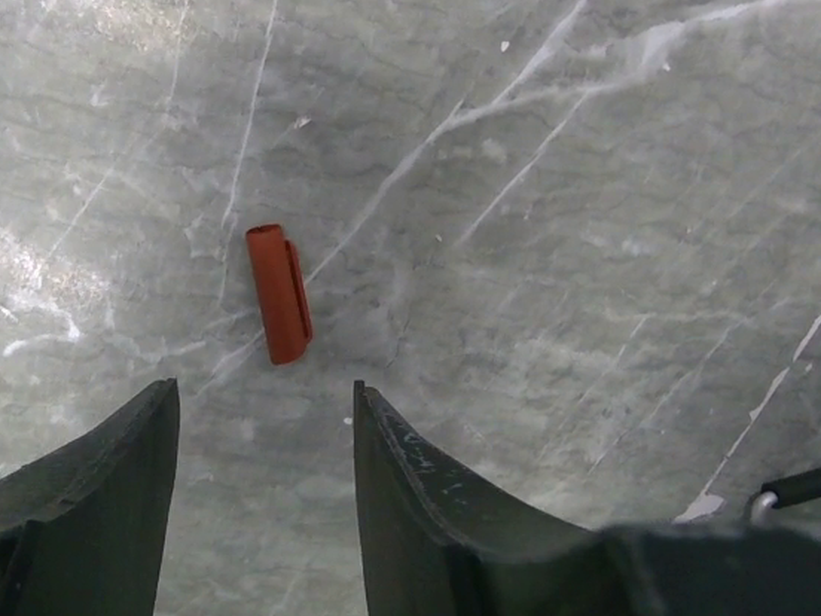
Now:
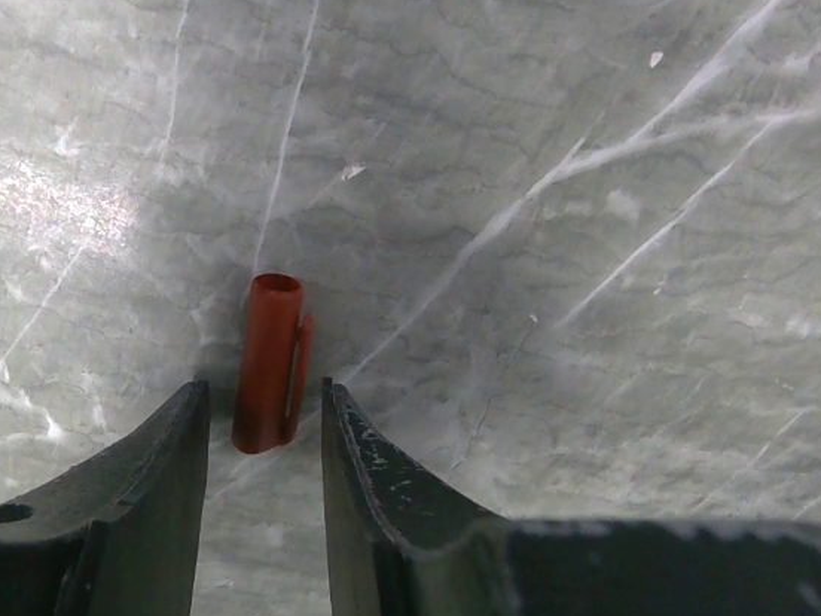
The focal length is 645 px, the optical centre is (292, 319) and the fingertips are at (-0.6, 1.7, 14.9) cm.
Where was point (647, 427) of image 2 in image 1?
[532, 331]
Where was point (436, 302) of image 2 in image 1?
[366, 224]
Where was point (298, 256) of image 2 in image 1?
[263, 186]
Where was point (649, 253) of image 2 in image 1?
[517, 187]
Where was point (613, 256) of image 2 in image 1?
[491, 189]
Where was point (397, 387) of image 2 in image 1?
[341, 294]
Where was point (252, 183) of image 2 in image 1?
[230, 130]
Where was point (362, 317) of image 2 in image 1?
[311, 236]
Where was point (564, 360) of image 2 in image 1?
[464, 273]
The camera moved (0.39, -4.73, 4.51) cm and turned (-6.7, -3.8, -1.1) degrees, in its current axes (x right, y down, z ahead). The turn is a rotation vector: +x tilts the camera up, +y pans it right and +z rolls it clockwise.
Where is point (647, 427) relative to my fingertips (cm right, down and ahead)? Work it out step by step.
In image 1: (532, 331)
Lens distortion: small
Without the rotation = (532, 331) rotated by (6.7, 3.8, 1.1) degrees = (584, 260)
Parallax in y = 260 - 427 = -167 px
Pixels from centre = 260 - 319 = -59 px
Depth = (focal length · move down - pixels from centre · move ahead) / parallax = (645 · (-4.73) - (-59) · 4.51) / (-167) = (-3050.85 - (-266.09)) / (-167) = -2784.76 / (-167) = 16.7 cm
Right of the camera = (x - centre x) · depth / focal length = (647 - 292) · 16.7 / 645 = 9.2 cm
Down from the camera = (y - centre y) · depth / focal length = (427 - 319) · 16.7 / 645 = 2.8 cm
Offset = (right, down, depth) - fingertips = (9.2, 2.8, 16.7) - (-0.6, 1.7, 14.9) = (9.8, 1.1, 1.8) cm
Between the fingers? no
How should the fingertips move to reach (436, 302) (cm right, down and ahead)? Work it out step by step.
In image 1: (366, 224)
Lens distortion: small
Without the rotation = (366, 224) rotated by (6.7, 3.8, 1.1) degrees = (415, 146)
Parallax in y = 146 - 302 = -156 px
Pixels from centre = 146 - 319 = -173 px
Depth = (focal length · move down - pixels from centre · move ahead) / parallax = (645 · (-4.73) - (-173) · 4.51) / (-156) = (-3050.85 - (-780.23)) / (-156) = -2270.62 / (-156) = 14.6 cm
Right of the camera = (x - centre x) · depth / focal length = (436 - 292) · 14.6 / 645 = 3.3 cm
Down from the camera = (y - centre y) · depth / focal length = (302 - 319) · 14.6 / 645 = -0.4 cm
Offset = (right, down, depth) - fingertips = (3.3, -0.4, 14.6) - (-0.6, 1.7, 14.9) = (3.9, -2.1, -0.3) cm
Between the fingers? maybe
